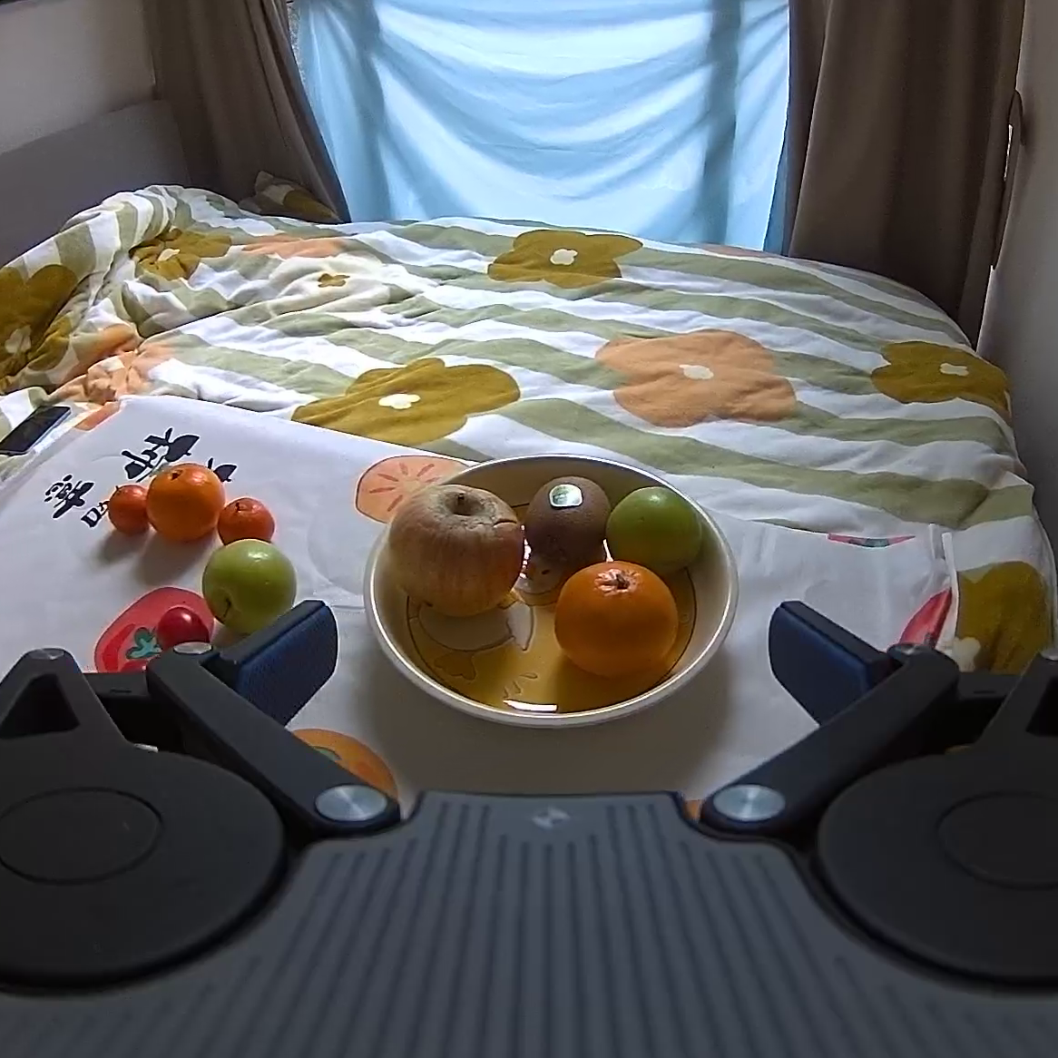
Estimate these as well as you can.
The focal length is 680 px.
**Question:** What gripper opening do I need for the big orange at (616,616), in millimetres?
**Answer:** 60 mm.

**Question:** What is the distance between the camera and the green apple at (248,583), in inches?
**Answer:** 13.4 in.

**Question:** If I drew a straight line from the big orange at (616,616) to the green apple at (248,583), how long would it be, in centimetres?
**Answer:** 19.8 cm.

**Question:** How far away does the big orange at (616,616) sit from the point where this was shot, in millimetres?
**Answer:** 311 mm.

